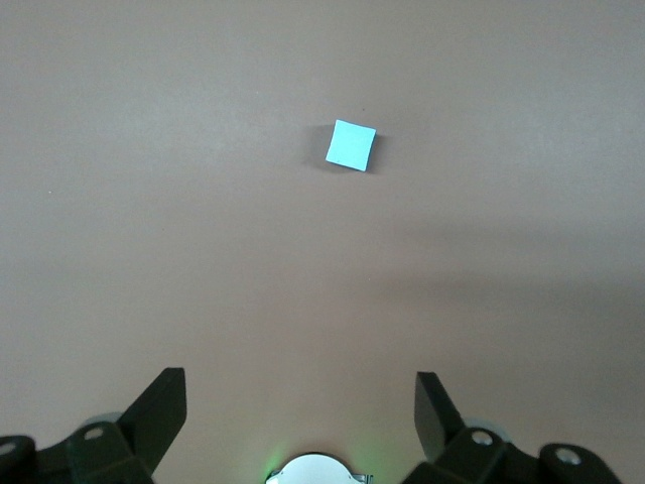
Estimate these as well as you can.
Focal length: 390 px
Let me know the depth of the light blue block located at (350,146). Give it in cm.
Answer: 55.8 cm
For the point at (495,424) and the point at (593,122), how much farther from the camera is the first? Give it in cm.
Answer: 10.2 cm
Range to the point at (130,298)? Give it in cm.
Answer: 67.9 cm
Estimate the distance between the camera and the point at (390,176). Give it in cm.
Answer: 62.3 cm
